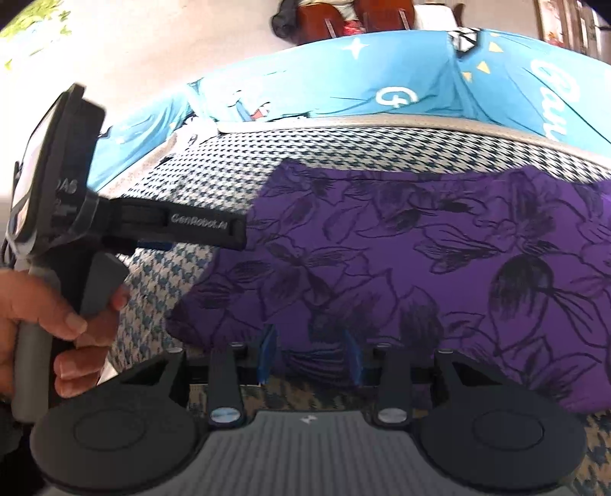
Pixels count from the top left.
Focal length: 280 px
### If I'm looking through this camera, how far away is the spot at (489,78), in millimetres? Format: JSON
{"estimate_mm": 296}

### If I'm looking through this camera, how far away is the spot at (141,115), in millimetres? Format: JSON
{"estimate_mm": 582}

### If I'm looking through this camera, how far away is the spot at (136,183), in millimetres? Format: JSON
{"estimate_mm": 569}

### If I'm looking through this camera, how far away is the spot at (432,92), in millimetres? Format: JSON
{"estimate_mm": 365}

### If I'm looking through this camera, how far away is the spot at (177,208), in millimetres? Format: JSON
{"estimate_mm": 147}

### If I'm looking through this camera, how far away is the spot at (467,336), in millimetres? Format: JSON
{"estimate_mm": 152}

